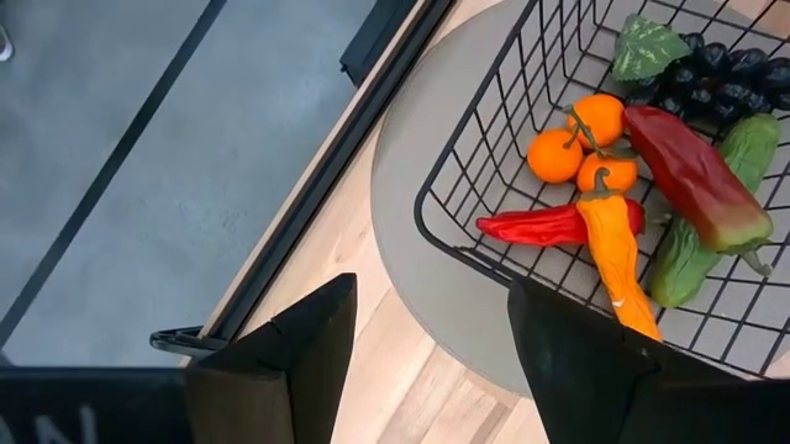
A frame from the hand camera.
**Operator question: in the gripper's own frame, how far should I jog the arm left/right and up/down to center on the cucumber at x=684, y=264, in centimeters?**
Shift 20.1 centimeters right and 7.3 centimeters down.

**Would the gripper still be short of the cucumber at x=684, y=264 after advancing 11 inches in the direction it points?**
No.

